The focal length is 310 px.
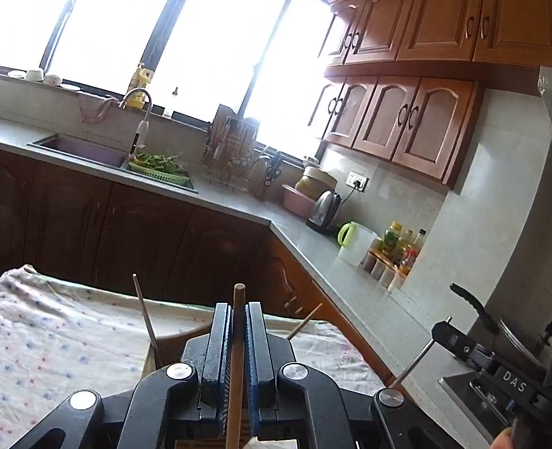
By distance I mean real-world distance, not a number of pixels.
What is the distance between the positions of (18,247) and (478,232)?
1.812 metres

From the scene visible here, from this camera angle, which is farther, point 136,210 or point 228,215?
point 228,215

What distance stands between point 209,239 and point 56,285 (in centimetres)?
91.9

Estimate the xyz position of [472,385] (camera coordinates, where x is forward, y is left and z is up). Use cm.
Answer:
(63.9, -54.9, -42.0)

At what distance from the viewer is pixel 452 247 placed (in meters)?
0.953

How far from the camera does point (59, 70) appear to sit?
4.656 ft

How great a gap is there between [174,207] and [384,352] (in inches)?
38.57

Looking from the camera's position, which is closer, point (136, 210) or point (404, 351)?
point (404, 351)

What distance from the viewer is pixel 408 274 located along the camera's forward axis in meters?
1.089

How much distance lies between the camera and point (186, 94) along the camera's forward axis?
1.769m

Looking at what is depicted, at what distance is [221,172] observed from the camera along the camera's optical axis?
66.16 inches

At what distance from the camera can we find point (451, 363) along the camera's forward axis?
0.763 meters

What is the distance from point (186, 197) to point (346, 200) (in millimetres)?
1012

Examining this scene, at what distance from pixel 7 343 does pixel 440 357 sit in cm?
101.5

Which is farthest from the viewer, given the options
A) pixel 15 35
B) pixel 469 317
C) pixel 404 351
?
pixel 15 35

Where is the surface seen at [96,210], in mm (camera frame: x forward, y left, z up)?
(1139, 737, 61)

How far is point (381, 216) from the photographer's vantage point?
5.241ft

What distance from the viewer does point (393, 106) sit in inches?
51.16

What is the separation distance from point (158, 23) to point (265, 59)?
0.732 meters

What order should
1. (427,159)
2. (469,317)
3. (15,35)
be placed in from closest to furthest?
1. (469,317)
2. (427,159)
3. (15,35)

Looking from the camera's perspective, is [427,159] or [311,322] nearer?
[311,322]

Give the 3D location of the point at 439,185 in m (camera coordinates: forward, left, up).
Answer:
(1.156, -0.675, 0.158)

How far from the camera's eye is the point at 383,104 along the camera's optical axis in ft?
4.473
